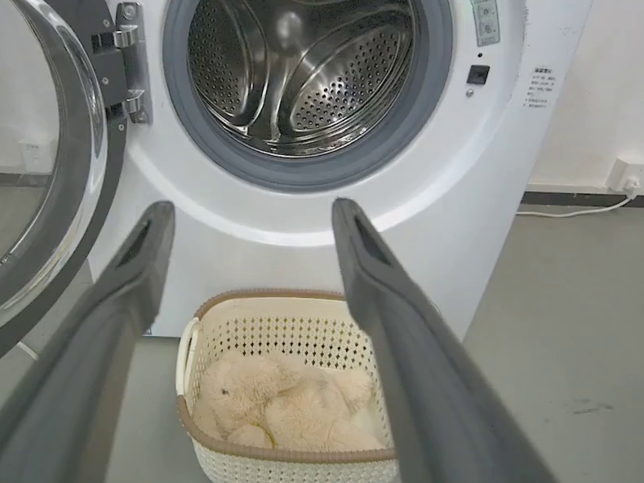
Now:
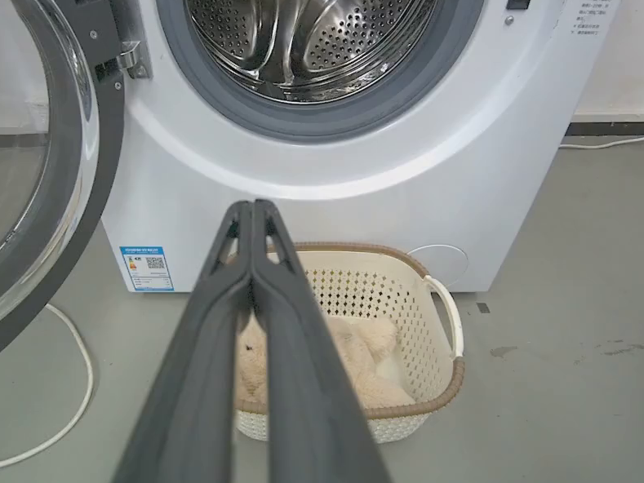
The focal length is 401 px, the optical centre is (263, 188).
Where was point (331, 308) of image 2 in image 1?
[309, 358]
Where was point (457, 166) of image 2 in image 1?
[427, 220]
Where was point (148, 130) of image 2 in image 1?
[143, 171]
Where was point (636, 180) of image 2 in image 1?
[598, 248]
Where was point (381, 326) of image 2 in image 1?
[357, 377]
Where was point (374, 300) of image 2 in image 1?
[350, 351]
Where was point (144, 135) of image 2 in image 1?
[139, 175]
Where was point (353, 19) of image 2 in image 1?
[335, 87]
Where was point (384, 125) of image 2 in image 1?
[361, 179]
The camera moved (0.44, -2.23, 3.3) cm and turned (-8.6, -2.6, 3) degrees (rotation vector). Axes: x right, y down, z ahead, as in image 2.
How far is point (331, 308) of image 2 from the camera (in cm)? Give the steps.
Match in image 1: (309, 358)
Lens distortion: small
Without the rotation = (309, 358) rotated by (8.6, 2.6, -3) degrees = (332, 289)
Shift in y = 289 - 308 = -19 px
Pixels from centre = 289 - 188 = 101 px
Depth = (focal length * move down - pixels from centre * move ahead) / shift = (401 * (-2.23) - 101 * 3.3) / (-19) = (-894.23 - 333.3) / (-19) = -1227.53 / (-19) = 64.6 cm
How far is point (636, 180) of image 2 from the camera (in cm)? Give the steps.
Match in image 1: (598, 248)
Lens distortion: too large to triangulate
Estimated depth: about 91.8 cm
